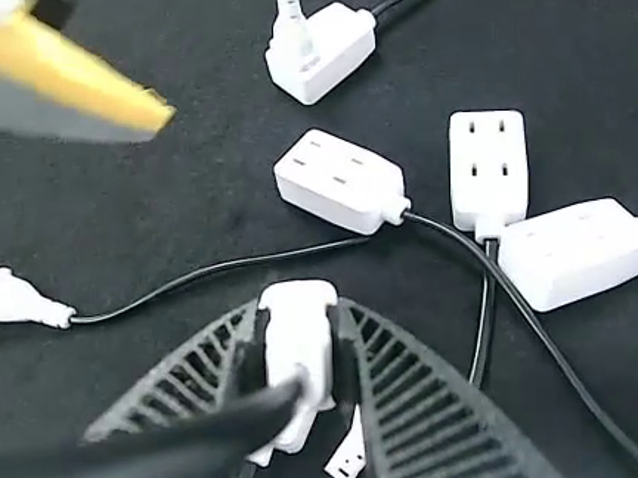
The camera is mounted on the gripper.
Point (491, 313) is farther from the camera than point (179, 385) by 0.142 m.
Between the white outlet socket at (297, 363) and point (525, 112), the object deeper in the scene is point (525, 112).
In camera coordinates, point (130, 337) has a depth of 0.270 m.
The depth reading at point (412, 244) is 0.267 m.
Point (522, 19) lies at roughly 0.313 m from the camera.
